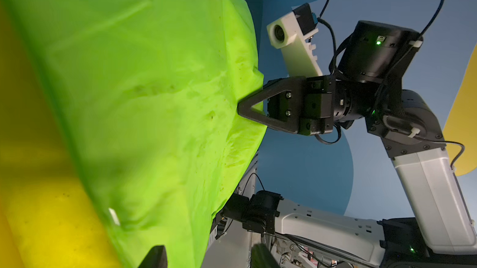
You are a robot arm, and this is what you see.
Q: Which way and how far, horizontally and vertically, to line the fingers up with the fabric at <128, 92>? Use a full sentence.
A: Lining up the fingers on the fabric at <128, 92> means moving them 4.4 cm left and 5.3 cm up.
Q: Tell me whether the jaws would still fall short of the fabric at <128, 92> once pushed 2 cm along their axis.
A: yes
